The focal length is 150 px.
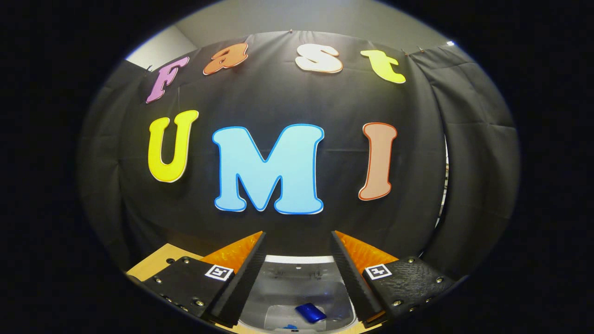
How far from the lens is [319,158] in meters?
0.418

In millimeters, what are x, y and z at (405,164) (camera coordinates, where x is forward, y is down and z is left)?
(449, -32, -403)

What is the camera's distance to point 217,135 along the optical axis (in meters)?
0.397

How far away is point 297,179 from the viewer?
1.353ft

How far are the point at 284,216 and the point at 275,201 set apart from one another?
65 mm

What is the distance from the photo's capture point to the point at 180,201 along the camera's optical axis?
41.5 centimetres

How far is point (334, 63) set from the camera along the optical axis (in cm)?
40.4

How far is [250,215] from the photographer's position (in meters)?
0.427

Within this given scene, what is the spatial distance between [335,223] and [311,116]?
394mm

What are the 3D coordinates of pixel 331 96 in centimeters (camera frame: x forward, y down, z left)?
(40.9, -27.6, -10.4)

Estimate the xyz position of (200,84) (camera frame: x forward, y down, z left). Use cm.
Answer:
(38.2, -39.0, 38.8)

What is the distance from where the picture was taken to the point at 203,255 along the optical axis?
456mm

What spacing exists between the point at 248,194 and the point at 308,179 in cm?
18.1

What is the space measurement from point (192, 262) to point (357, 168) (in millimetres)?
457

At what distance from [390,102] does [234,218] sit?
2.379 ft

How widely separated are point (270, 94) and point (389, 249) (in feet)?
2.824

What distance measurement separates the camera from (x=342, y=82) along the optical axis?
0.408 m

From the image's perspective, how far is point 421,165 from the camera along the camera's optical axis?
439 millimetres
